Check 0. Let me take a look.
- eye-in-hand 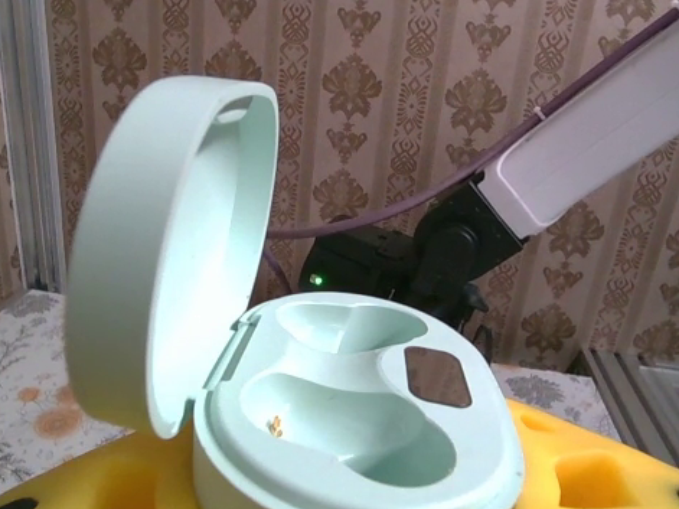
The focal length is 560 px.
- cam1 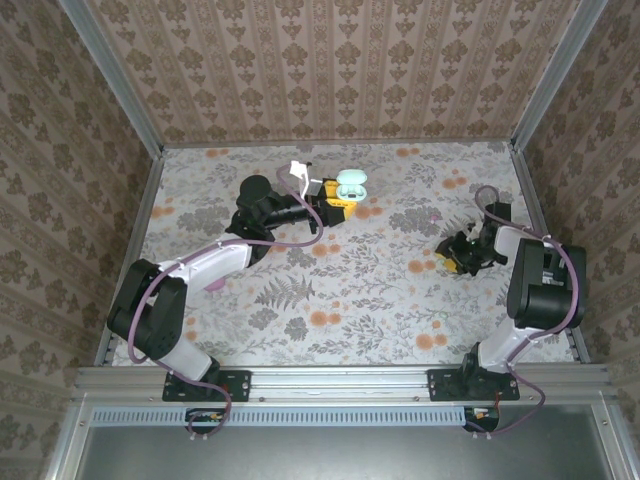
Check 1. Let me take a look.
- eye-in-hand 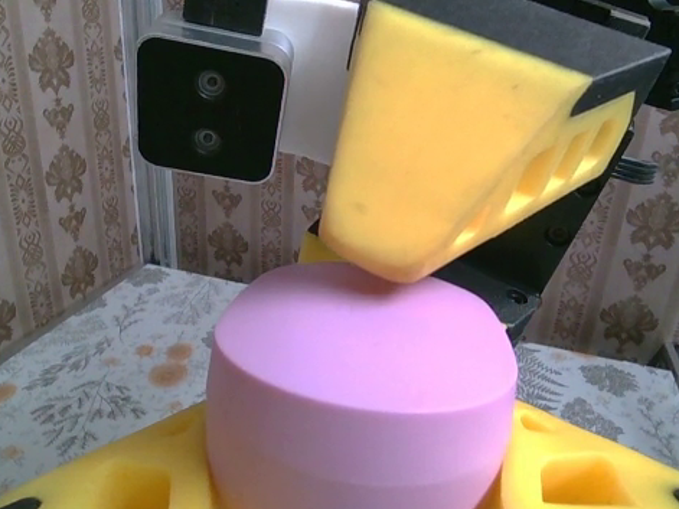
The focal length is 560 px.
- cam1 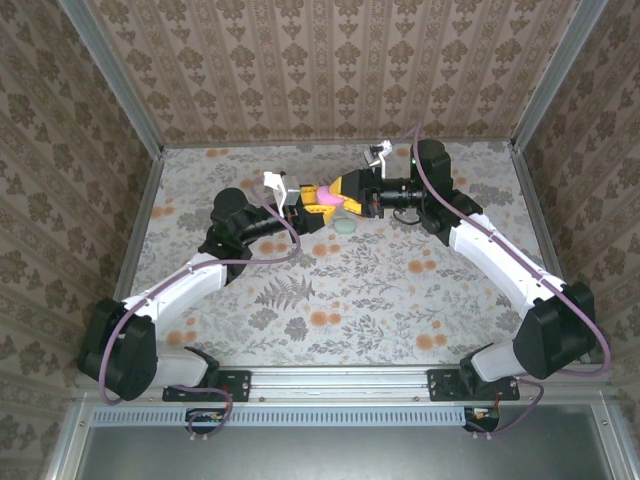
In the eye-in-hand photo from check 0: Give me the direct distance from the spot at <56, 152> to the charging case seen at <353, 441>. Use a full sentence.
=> The distance separating the spot at <56, 152> and the charging case seen at <353, 441> is roughly 0.757 m.
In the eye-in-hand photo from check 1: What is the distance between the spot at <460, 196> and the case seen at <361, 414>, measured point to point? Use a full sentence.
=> The vector from the spot at <460, 196> to the case seen at <361, 414> has a length of 0.032 m.
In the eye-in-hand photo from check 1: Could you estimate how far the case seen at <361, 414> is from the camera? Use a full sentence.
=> From the look of it, the case seen at <361, 414> is 0.057 m from the camera.
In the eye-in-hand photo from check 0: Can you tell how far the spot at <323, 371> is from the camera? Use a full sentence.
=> The camera sees the spot at <323, 371> at a depth of 0.082 m.
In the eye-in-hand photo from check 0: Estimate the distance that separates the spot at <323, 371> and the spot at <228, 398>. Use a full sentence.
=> Measured in 3D, the distance from the spot at <323, 371> to the spot at <228, 398> is 0.016 m.
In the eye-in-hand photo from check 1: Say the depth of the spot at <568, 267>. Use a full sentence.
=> The distance from the camera to the spot at <568, 267> is 0.706 m.
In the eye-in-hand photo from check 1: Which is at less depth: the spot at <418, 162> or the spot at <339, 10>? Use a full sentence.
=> Between the spot at <418, 162> and the spot at <339, 10>, the one that comes first in depth is the spot at <418, 162>.
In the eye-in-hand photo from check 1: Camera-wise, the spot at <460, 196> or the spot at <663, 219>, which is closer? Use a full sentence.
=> Measured from the camera, the closer of the spot at <460, 196> and the spot at <663, 219> is the spot at <460, 196>.
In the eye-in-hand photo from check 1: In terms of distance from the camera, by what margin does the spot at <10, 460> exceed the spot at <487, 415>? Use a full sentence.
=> Along the optical axis, the spot at <10, 460> is offset behind the spot at <487, 415> by 0.423 m.
